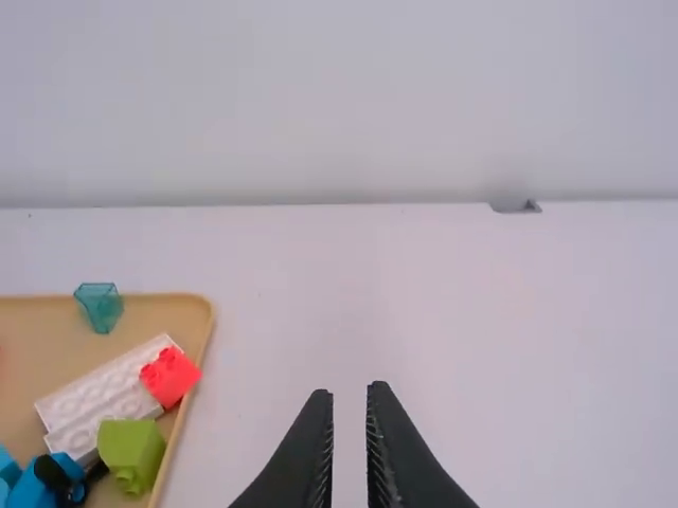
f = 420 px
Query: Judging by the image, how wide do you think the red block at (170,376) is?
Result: Approx. 0.035 m.
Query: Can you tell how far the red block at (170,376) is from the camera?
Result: Approx. 0.291 m.
